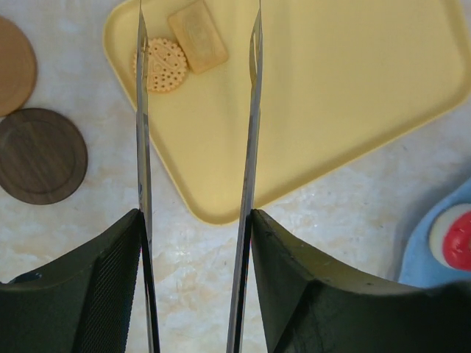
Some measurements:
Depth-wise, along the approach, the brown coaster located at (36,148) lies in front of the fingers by 12.6 cm.
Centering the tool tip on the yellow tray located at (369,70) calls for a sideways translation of 16.6 cm right.
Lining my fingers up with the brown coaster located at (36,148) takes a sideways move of 14.8 cm left.
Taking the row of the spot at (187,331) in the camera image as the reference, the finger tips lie above it.
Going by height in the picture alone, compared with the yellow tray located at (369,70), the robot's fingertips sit lower.
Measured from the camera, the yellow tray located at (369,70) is 30.3 cm away.
